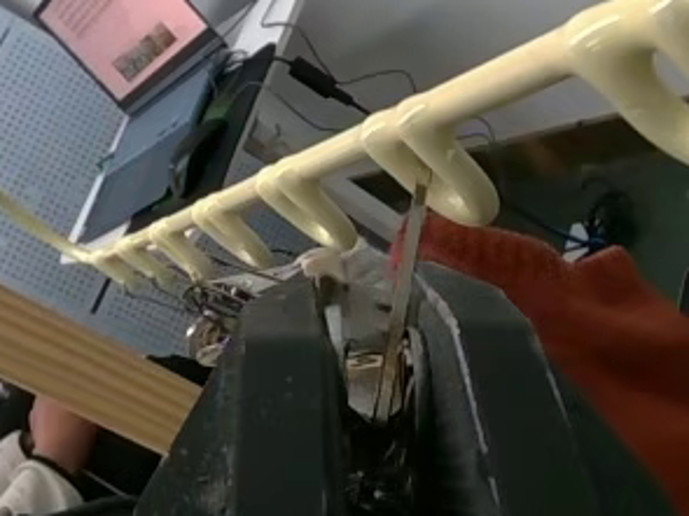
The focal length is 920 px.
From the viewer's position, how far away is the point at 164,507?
0.068 metres

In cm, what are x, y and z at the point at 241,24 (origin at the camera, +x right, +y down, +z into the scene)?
(-14.5, -32.8, 125.2)

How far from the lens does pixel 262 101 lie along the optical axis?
107.9 cm

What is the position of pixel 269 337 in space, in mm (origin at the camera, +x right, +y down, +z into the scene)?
(-7, 7, 79)

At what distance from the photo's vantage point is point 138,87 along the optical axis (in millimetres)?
1466

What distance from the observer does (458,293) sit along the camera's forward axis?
8.6cm

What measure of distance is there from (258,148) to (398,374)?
40.63 inches

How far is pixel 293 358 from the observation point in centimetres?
7.6

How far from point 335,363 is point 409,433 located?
0.016 metres

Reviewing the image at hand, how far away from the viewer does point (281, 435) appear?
0.068m

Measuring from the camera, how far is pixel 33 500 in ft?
3.382

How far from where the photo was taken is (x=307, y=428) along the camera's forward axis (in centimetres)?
6.9

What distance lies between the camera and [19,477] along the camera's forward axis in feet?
3.499

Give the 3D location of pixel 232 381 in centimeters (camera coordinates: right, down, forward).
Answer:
(-0.9, 1.0, 7.5)
